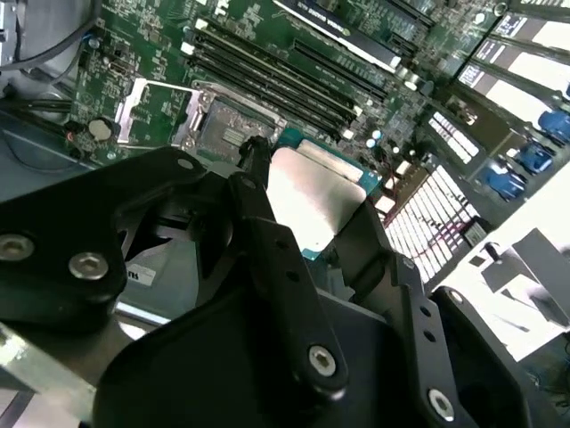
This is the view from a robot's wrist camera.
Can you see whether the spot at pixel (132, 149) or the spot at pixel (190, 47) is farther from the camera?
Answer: Depth comparison of the spot at pixel (132, 149) and the spot at pixel (190, 47): the farther is the spot at pixel (132, 149).
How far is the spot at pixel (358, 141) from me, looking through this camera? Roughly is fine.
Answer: Looking through the camera, the spot at pixel (358, 141) is about 0.33 metres away.
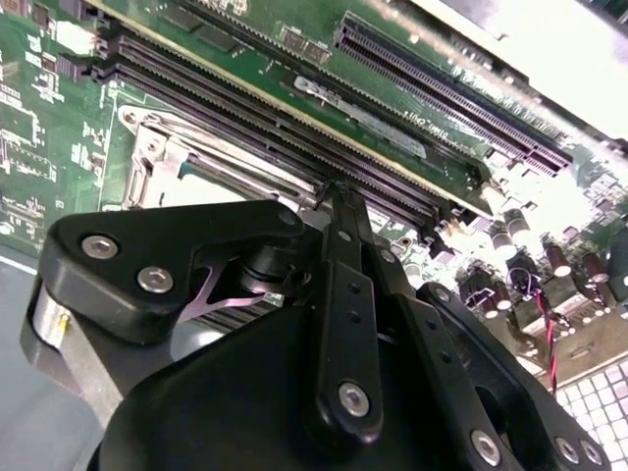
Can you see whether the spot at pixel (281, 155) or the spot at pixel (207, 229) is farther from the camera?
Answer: Depth comparison of the spot at pixel (281, 155) and the spot at pixel (207, 229): the farther is the spot at pixel (281, 155).
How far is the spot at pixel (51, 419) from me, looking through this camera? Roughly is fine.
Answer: Looking through the camera, the spot at pixel (51, 419) is about 0.18 metres away.
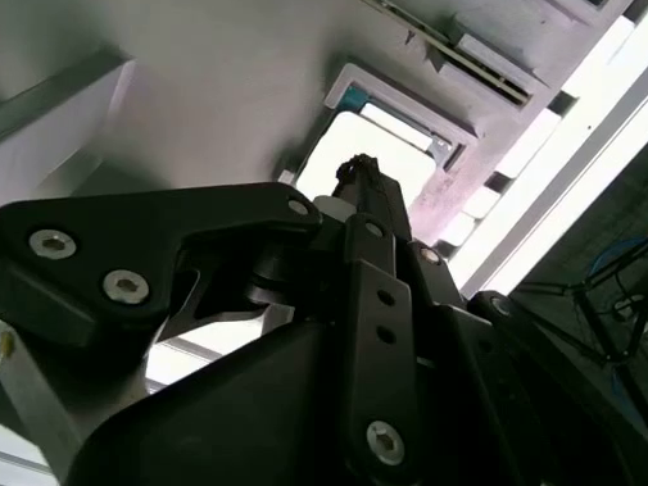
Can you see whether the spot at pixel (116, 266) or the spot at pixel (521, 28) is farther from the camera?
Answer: Depth comparison of the spot at pixel (116, 266) and the spot at pixel (521, 28): the farther is the spot at pixel (521, 28).
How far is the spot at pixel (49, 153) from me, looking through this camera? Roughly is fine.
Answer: Looking through the camera, the spot at pixel (49, 153) is about 0.16 metres away.
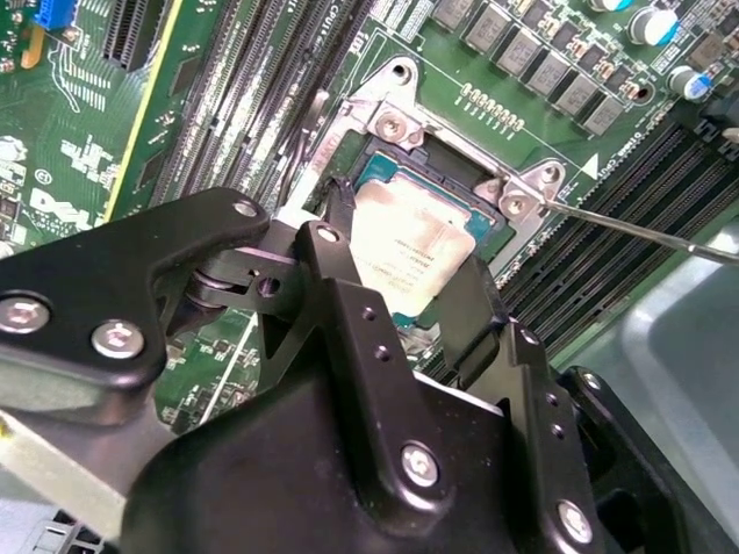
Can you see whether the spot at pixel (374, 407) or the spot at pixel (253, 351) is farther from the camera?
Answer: Depth comparison of the spot at pixel (374, 407) and the spot at pixel (253, 351): the farther is the spot at pixel (253, 351).
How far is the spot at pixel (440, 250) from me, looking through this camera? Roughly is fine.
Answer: Looking through the camera, the spot at pixel (440, 250) is about 0.15 metres away.
